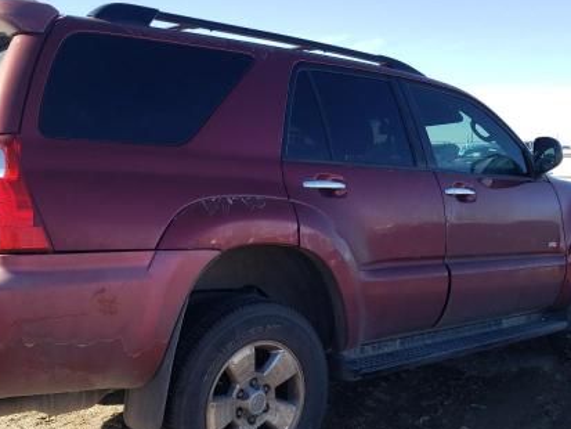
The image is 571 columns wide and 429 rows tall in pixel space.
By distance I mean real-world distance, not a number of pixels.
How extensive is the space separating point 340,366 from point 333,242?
636mm

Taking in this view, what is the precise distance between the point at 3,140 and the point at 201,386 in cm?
121

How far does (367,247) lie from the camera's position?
3208mm

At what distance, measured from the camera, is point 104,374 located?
7.76 ft

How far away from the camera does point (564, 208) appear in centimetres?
455

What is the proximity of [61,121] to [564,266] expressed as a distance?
353 cm

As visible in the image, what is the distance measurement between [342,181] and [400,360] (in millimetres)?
997

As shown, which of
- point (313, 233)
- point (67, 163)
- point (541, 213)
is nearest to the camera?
point (67, 163)

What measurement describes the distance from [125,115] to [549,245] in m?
3.08

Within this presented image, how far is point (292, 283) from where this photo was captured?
10.7ft

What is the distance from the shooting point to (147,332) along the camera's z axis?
7.89 feet

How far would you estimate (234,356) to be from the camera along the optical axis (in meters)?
2.69

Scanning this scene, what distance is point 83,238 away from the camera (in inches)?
90.7

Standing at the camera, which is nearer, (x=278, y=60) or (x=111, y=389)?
(x=111, y=389)

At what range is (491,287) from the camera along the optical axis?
393cm

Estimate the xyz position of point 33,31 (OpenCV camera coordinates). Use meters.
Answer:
(-0.96, -0.70, 2.44)

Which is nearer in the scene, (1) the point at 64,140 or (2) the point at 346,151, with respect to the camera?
(1) the point at 64,140

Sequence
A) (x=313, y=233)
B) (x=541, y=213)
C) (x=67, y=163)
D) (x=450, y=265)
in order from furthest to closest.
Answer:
(x=541, y=213)
(x=450, y=265)
(x=313, y=233)
(x=67, y=163)

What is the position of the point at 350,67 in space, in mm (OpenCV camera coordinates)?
(354, -804, 3555)

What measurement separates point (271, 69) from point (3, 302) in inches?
65.2

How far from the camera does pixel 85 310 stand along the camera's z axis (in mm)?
2272

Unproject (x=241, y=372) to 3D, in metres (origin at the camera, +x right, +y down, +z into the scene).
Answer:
(-0.19, 0.68, 2.72)

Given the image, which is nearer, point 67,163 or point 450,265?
point 67,163
